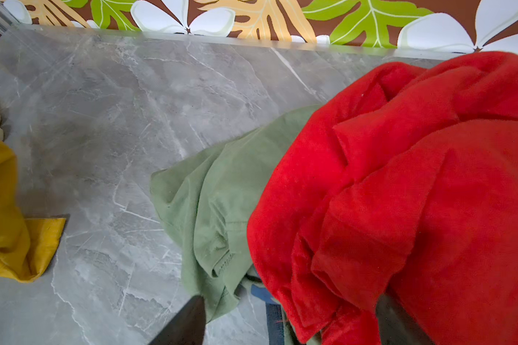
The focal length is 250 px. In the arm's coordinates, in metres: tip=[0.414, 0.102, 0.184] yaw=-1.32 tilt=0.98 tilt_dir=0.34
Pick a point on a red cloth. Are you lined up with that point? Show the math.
Red cloth: pixel (425, 198)
Spot straight below the gripper: (301, 310)
Offset right in the image ≈ 0.063 m
Offset up in the image ≈ 0.041 m
Image right, in the arm's axes = (cos(yaw), sin(yaw)) = (cos(-1.32), sin(-1.32)) = (0.248, -0.969)
Image up, in the arm's axes = (-sin(yaw), cos(yaw)) = (0.969, 0.248)
Move = offset right × image right + offset up × image up = 0.063 × (0.248, -0.969) + 0.041 × (0.969, 0.248) = (0.055, -0.051) m
Target = tip + move = (0.414, 0.102) + (0.055, -0.051) = (0.469, 0.051) m
Length of the move = √(0.055² + (-0.051)²) = 0.075 m
Lined up (within 0.02 m)? 0.075 ≥ 0.02, so no
